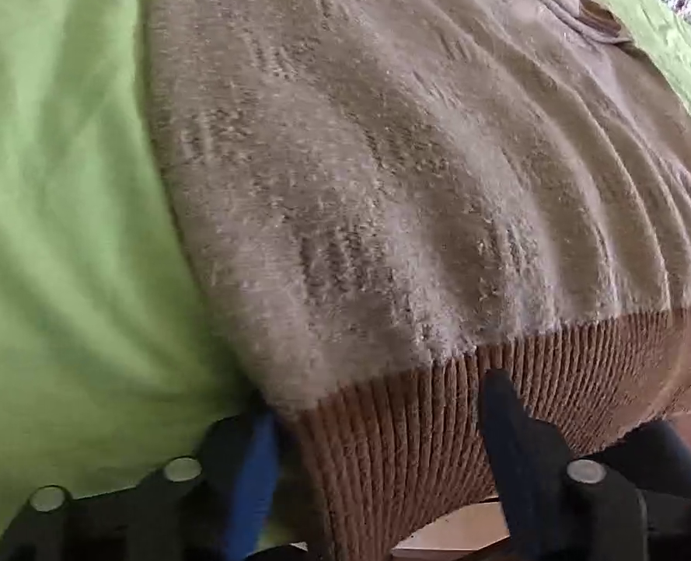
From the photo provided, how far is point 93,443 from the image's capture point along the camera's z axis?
0.10 meters

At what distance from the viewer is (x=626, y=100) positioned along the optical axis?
12.54 inches

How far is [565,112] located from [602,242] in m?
0.08

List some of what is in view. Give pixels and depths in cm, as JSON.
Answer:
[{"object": "sweater", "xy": [398, 107], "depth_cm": 16.2}]

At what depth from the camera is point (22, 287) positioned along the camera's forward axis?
99mm

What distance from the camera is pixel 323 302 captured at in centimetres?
12.5

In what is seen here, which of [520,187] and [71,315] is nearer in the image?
[71,315]

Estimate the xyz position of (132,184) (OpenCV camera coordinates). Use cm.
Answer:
(-6.0, -2.6, 12.3)

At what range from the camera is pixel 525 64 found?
0.23 metres

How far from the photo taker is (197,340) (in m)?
0.12

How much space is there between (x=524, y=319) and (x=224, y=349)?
0.312 feet

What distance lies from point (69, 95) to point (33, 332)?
0.07 meters

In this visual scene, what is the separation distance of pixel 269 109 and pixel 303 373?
79mm

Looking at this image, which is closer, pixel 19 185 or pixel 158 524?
pixel 158 524

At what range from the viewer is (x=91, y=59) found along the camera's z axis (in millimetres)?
132

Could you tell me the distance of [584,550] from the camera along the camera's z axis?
0.197 feet

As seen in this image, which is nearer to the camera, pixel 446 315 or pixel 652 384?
pixel 446 315

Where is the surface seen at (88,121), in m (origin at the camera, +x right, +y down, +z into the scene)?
(-0.078, -0.046, 0.124)
